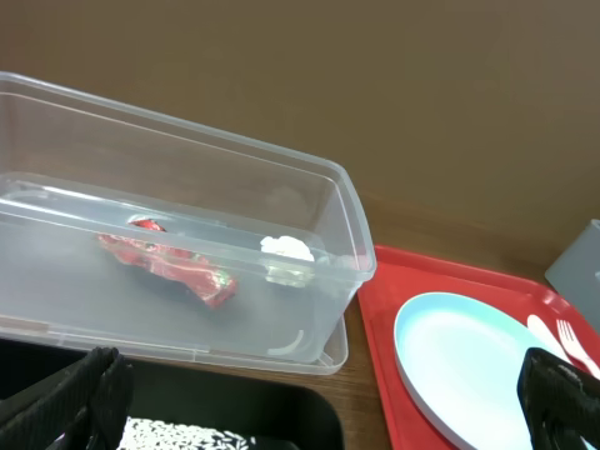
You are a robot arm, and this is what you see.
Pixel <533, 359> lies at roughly 8.6 cm from the camera.
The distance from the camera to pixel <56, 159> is 38.5 cm.
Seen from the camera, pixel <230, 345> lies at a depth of 28.9 cm.
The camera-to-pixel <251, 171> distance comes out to 39.8 cm.
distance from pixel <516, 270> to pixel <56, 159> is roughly 57.7 cm
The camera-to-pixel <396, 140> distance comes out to 59.3 cm.
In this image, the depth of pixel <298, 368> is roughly 30.2 cm.
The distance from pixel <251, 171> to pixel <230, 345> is 17.5 cm.
